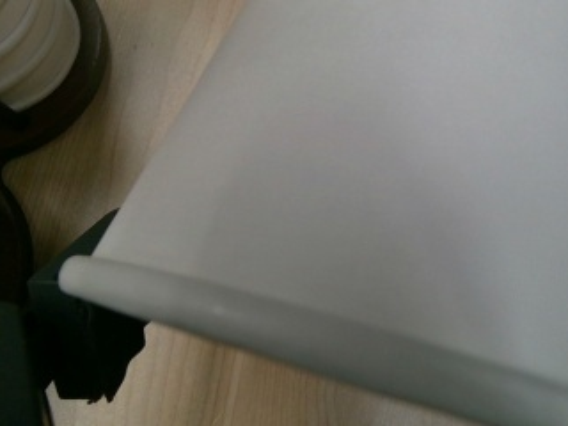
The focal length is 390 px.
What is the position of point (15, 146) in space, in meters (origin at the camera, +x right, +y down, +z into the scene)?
(-0.110, -0.027, 0.158)

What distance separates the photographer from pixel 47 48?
14.7 centimetres

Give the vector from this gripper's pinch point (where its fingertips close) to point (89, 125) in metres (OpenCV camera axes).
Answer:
(-0.098, -0.047, 0.059)

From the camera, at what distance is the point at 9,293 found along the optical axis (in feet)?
0.479

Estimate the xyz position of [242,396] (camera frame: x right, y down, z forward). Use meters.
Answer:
(-0.017, 0.075, 0.157)

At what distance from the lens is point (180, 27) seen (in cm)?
18.8

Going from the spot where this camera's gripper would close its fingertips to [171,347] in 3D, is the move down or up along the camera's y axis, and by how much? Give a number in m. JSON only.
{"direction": "down", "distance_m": 0.047}

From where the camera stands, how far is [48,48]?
0.148 m

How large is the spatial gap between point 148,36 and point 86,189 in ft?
0.259

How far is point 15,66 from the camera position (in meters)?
0.138

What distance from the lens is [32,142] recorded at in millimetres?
161

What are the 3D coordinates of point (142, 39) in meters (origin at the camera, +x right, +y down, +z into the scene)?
(-0.067, -0.083, 0.184)

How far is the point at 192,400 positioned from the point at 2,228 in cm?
10.1

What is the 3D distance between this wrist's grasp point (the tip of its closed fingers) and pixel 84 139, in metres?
0.122

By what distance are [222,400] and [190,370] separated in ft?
0.058

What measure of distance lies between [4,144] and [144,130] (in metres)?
0.054

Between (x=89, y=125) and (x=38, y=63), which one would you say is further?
(x=89, y=125)

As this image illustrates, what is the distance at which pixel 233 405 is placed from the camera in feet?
0.513

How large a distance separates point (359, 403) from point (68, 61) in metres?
0.188

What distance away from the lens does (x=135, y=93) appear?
0.585ft

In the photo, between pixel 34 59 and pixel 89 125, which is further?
pixel 89 125

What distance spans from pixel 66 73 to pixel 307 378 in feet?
0.535

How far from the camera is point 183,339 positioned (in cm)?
15.9
